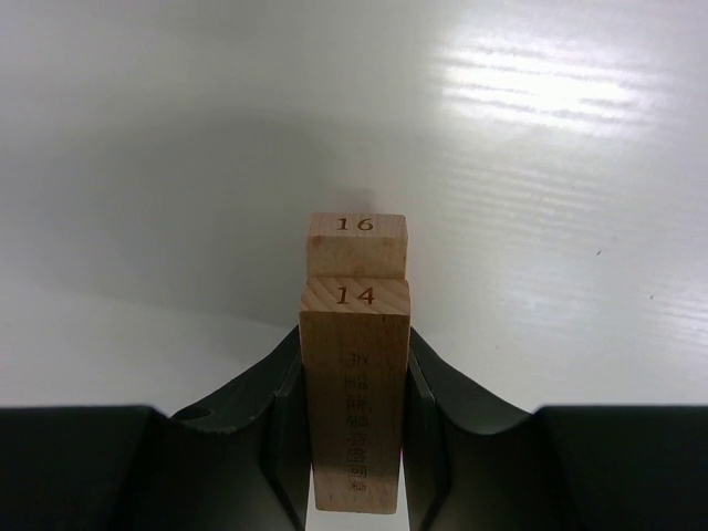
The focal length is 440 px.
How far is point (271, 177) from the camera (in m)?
0.127
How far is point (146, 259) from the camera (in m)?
0.141
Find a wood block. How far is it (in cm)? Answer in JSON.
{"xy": [365, 246], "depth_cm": 10.5}
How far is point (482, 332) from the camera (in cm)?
14.9
